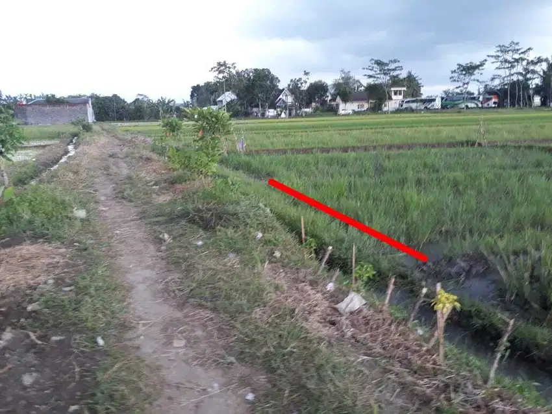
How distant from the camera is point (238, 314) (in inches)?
142

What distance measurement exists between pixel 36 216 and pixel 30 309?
96.0 inches

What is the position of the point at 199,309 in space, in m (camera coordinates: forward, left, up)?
(3.70, 0.64, -0.86)

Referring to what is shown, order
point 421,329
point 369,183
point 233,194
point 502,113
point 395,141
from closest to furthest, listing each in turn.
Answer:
point 421,329 < point 233,194 < point 369,183 < point 395,141 < point 502,113

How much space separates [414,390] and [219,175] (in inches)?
317

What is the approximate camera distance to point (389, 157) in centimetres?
1250

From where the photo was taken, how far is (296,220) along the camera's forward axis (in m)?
6.47

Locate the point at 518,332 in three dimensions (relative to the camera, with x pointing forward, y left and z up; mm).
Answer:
(3963, -2177, -1128)

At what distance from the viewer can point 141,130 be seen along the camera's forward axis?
1206 inches

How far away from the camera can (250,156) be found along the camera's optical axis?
563 inches

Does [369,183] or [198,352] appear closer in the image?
[198,352]

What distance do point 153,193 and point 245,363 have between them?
5.70 m

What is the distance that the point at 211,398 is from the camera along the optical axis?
8.79ft

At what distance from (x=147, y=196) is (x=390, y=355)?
227 inches

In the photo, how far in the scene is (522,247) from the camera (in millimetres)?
5375

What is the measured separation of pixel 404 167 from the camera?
10.8m

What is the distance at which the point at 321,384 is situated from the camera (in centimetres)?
274

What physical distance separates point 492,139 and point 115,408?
58.8ft

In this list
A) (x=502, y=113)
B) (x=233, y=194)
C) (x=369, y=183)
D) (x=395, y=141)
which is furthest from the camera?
(x=502, y=113)

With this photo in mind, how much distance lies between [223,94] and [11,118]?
126 ft

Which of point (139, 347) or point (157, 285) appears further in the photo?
point (157, 285)

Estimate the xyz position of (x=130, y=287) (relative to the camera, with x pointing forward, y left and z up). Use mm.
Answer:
(4070, 1344, -739)

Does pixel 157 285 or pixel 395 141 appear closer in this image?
pixel 157 285
